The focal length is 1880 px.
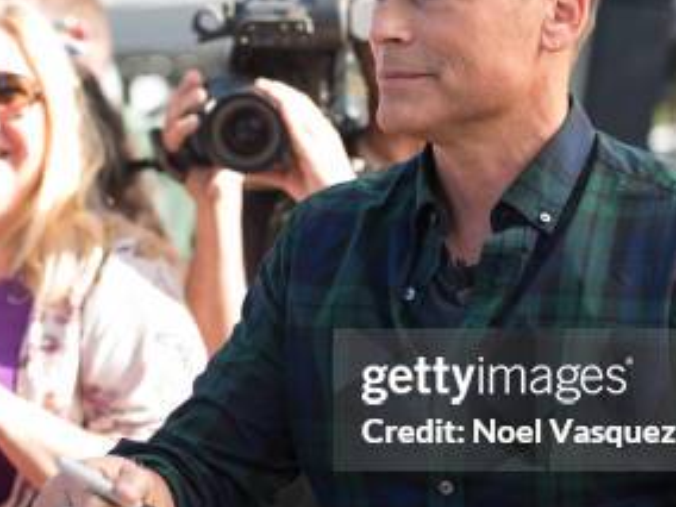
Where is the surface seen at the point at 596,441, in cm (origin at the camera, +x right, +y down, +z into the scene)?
(32, 24, 240)

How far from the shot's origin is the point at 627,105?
5081mm

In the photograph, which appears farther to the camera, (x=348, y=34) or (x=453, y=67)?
(x=348, y=34)

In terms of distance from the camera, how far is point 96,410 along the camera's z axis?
3.55 m

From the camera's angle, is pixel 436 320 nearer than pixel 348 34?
Yes

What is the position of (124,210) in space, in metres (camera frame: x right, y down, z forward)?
(-0.48, -0.10, 4.23)

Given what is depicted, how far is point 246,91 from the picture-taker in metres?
3.79

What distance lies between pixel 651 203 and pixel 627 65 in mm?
2689

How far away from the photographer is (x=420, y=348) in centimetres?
250

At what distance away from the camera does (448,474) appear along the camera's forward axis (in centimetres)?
244

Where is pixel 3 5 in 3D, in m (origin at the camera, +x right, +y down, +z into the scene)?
(-0.69, -0.51, 3.86)

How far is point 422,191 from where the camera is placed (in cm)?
260

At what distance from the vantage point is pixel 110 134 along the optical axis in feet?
14.0

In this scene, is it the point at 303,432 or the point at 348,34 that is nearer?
the point at 303,432

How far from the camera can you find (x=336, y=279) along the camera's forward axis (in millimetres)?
2589

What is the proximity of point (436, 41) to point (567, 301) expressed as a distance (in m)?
0.39

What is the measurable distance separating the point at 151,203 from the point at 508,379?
1.93 m

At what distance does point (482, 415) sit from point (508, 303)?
15 cm

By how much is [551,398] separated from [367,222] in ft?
1.25

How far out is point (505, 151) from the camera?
2.56 meters

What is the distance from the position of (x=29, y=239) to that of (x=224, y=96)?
50 cm
